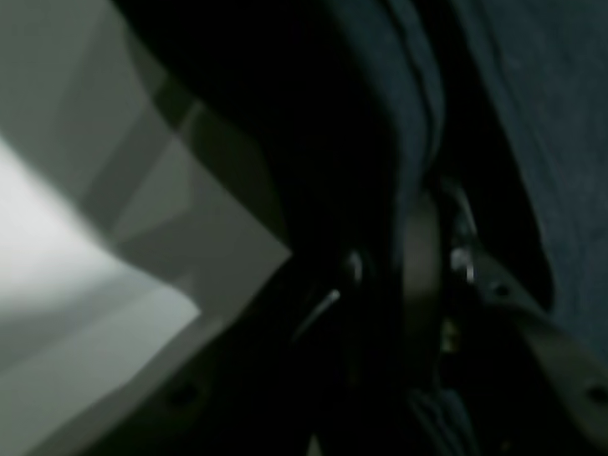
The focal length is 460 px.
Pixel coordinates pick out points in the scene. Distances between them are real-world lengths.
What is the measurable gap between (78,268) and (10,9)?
5.4cm

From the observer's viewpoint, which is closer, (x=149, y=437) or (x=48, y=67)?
(x=149, y=437)

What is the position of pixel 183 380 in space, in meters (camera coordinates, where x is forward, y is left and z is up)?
(0.068, 0.016, -0.021)

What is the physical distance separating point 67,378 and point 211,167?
0.173 feet

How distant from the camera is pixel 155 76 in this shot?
111 mm

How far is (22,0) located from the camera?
0.11 m

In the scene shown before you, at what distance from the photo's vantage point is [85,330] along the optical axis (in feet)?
0.34

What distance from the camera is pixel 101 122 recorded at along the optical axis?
0.357 feet

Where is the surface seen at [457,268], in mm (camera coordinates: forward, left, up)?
(87, -31, -8)

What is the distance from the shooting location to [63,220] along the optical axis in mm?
104

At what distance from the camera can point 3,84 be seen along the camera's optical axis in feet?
0.34

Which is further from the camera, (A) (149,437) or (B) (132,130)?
(B) (132,130)

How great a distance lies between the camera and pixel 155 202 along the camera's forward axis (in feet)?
0.36

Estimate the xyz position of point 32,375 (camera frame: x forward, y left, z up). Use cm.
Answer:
(9.9, 5.1, -2.8)

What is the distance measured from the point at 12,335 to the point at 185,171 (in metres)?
0.05

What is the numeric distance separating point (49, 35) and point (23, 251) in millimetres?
46

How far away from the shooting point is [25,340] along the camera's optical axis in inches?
3.88

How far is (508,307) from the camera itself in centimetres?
7.4

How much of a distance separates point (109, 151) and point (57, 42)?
0.081 feet
